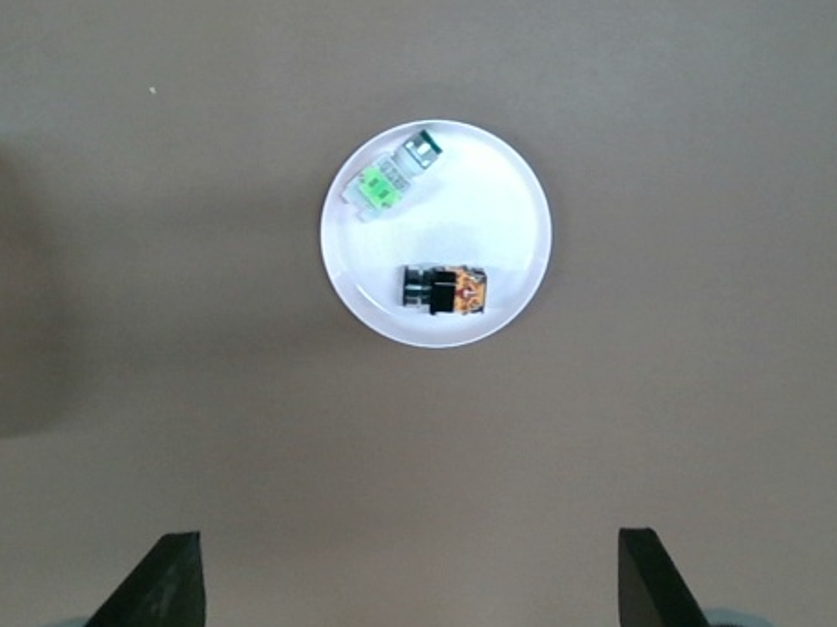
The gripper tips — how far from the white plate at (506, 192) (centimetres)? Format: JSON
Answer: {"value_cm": 43.5}
